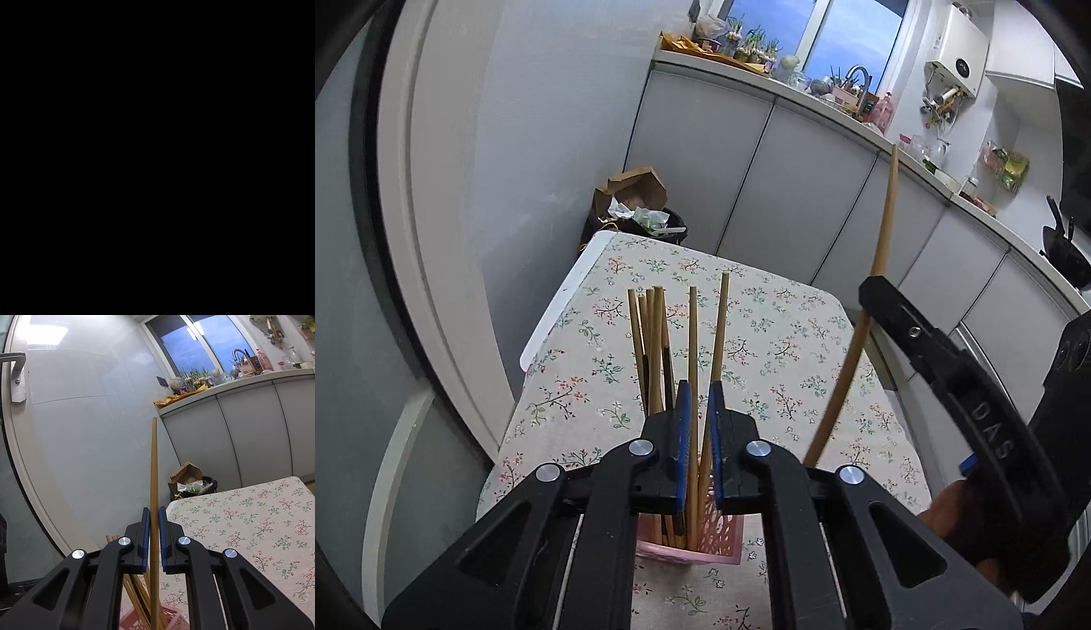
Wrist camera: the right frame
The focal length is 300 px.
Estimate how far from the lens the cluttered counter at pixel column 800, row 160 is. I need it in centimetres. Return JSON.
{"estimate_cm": 84.8}
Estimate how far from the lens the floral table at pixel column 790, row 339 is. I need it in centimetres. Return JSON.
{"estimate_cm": 51.7}
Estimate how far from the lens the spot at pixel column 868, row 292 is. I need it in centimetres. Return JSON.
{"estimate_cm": 12.8}
